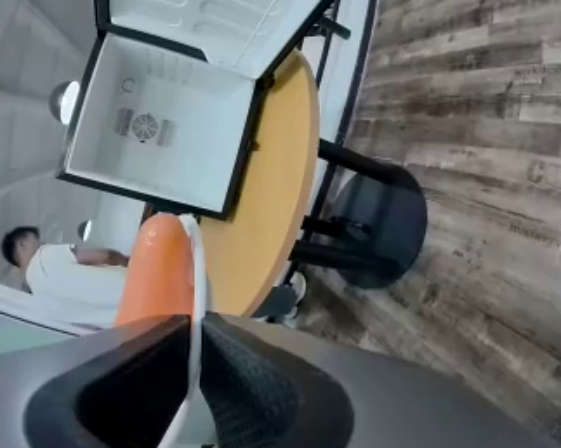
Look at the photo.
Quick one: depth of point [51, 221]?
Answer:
102.3 in.
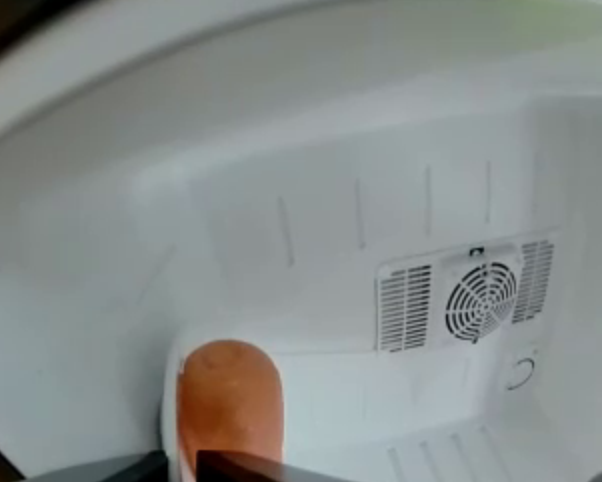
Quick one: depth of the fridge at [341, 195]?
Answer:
9.6 in.
